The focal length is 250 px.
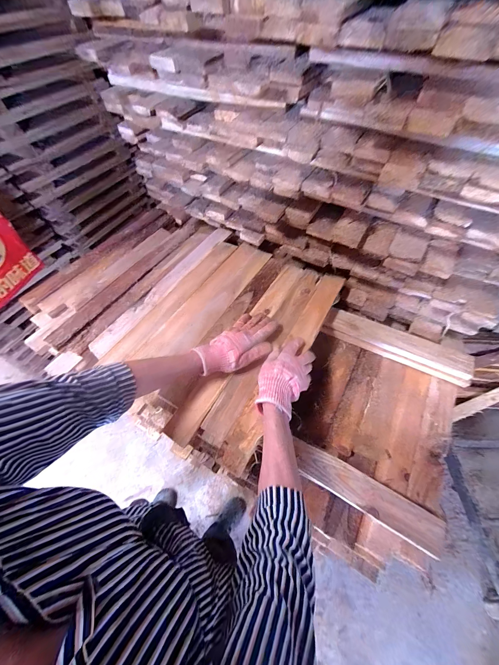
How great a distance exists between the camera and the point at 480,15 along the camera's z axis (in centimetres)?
32.1

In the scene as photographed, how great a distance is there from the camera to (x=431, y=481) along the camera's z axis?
1.563ft

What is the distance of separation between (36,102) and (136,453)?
150.3 centimetres

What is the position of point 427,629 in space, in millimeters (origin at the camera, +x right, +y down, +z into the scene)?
(707, 1181, 1003)

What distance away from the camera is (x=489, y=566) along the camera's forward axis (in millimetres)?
964

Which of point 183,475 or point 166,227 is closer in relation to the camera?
point 166,227

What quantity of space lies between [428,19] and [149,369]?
1.967ft

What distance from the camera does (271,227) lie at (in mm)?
682

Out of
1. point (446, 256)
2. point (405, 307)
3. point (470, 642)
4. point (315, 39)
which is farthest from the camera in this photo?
point (470, 642)

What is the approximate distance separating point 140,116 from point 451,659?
81.23 inches

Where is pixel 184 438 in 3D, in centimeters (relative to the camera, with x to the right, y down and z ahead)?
(-11.7, 19.1, 45.6)

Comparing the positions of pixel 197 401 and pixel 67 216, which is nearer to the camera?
pixel 197 401

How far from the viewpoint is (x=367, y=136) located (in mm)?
458

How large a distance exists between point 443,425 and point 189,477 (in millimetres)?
1122

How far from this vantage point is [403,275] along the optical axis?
0.586 meters

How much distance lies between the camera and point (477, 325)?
576 millimetres

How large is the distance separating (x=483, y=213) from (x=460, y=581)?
4.778 feet

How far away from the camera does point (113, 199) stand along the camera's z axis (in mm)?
1258

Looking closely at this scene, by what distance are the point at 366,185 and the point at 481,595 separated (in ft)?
5.300

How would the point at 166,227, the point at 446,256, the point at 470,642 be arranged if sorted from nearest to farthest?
1. the point at 446,256
2. the point at 166,227
3. the point at 470,642

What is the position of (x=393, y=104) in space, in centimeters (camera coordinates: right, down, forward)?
(21.7, -34.4, 38.1)

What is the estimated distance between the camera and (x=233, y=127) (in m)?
0.539

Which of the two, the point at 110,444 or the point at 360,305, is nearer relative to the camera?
the point at 360,305
